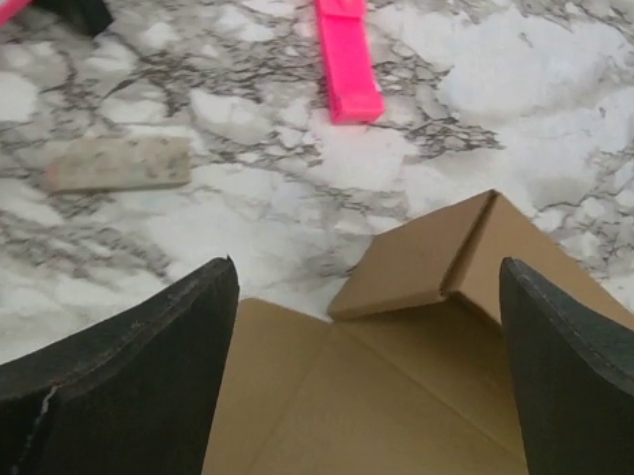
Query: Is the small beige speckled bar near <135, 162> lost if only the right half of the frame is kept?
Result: yes
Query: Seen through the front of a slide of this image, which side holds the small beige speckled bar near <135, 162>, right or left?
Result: left
